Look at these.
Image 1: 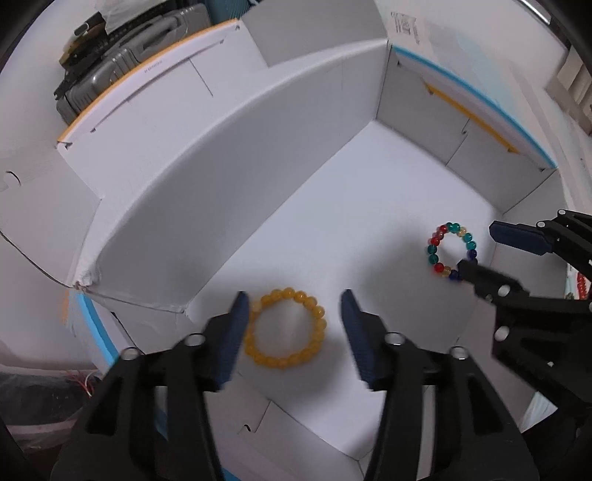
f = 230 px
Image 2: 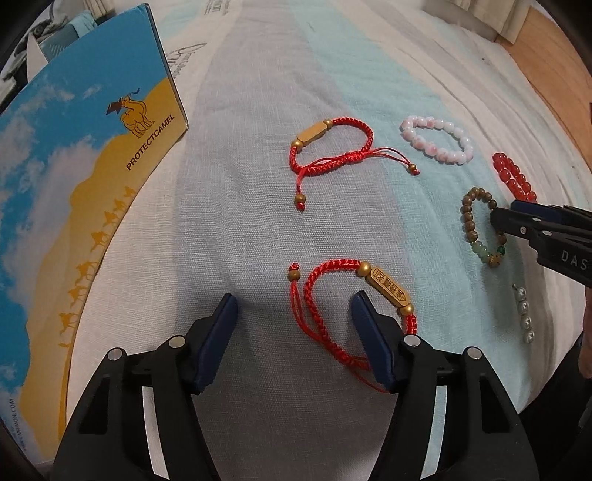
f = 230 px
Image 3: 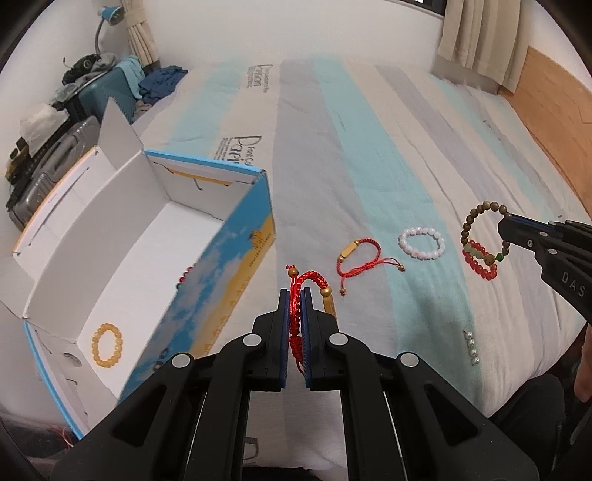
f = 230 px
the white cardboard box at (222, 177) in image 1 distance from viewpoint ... 134 mm.
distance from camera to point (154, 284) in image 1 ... 137 mm.
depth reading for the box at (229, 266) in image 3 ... 222 mm.
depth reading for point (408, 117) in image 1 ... 221 mm.
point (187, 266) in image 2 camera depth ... 118 mm.
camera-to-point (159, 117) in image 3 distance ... 616 mm.
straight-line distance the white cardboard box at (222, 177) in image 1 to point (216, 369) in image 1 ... 110 mm.
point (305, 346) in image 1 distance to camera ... 171 mm.
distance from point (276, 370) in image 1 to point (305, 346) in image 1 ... 32 mm.
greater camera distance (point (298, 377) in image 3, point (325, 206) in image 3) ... Point (325, 206) in image 3.
